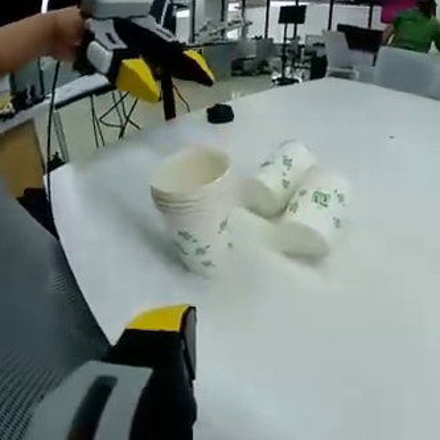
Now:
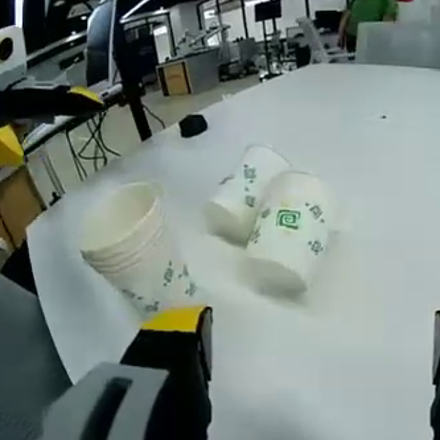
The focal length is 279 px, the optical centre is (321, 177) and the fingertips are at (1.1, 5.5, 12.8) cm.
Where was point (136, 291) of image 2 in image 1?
[193, 234]
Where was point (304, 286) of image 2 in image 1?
[327, 252]
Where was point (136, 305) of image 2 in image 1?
[187, 248]
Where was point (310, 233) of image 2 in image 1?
[335, 212]
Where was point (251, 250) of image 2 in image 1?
[289, 217]
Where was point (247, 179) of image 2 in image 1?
[285, 166]
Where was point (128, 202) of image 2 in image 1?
[206, 159]
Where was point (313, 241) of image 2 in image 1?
[337, 219]
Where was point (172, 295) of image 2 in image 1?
[221, 242]
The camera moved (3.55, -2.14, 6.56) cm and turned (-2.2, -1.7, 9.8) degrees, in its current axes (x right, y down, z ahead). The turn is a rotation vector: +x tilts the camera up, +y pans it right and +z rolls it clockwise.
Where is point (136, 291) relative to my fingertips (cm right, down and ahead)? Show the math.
Match in image 1: (193, 234)
Lens distortion: too large to triangulate
Depth by eye ~ 14.6 cm
Right of the camera ~ -12.4 cm
Down from the camera ~ 7.6 cm
From the fingertips = (right, down, depth) - fingertips = (-12.4, 7.6, 14.6) - (1.1, 5.5, 12.8) = (-13.5, 2.1, 1.8) cm
Would the fingertips close on that exact spot? no
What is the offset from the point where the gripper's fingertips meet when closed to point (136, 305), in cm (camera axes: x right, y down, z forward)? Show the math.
Match in image 1: (187, 248)
Lens distortion: too large to triangulate
Depth by eye ~ 15.8 cm
Right of the camera ~ -13.7 cm
Down from the camera ~ 9.6 cm
From the fingertips = (right, down, depth) - fingertips = (-13.7, 9.6, 15.8) - (1.1, 5.5, 12.8) = (-14.8, 4.1, 3.0) cm
Would the fingertips close on that exact spot? no
